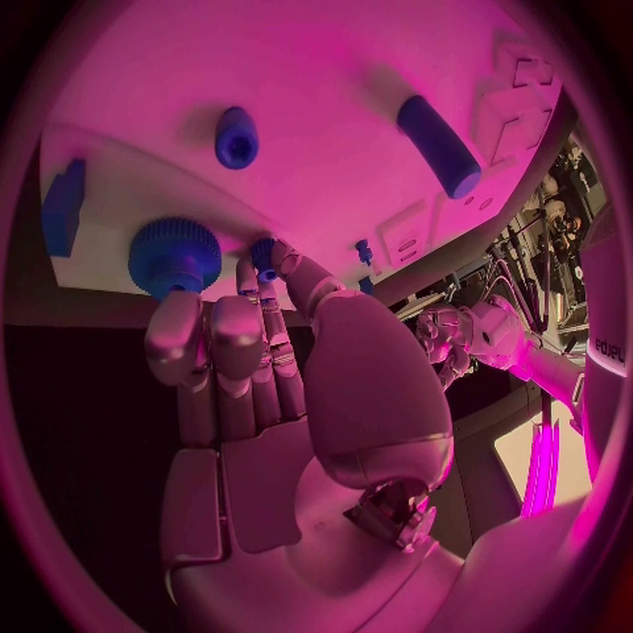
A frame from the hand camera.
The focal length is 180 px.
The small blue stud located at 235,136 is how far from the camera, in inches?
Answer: 1.4
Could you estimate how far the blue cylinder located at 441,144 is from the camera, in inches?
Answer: 1.6
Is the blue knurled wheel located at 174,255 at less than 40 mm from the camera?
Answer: No
